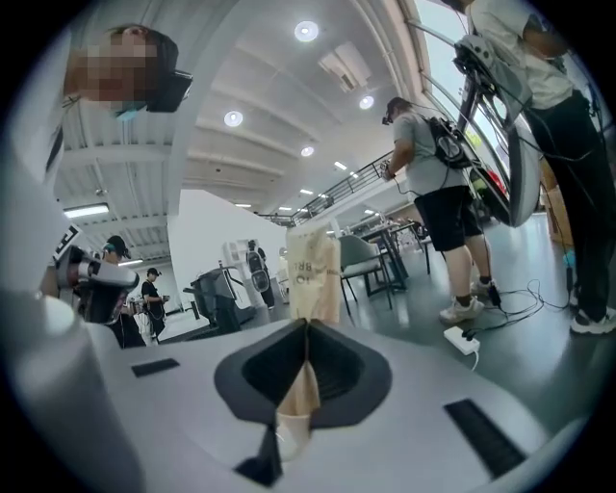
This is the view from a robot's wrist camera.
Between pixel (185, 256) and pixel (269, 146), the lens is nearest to pixel (185, 256).
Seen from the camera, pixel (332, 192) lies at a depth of 7.0 m.
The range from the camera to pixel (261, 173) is 7.0 m.
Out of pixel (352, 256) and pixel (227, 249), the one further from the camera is pixel (227, 249).
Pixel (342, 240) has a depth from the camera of 1.3 m.
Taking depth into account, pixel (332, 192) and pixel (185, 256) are 6.6 m apart.
